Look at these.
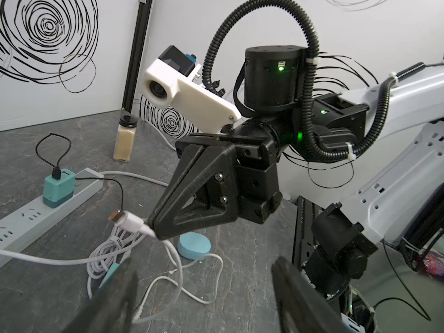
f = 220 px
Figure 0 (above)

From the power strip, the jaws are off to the right as seen in the photo.
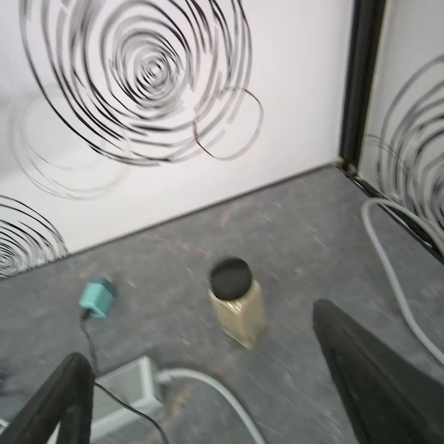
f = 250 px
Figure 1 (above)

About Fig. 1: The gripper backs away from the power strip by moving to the right.
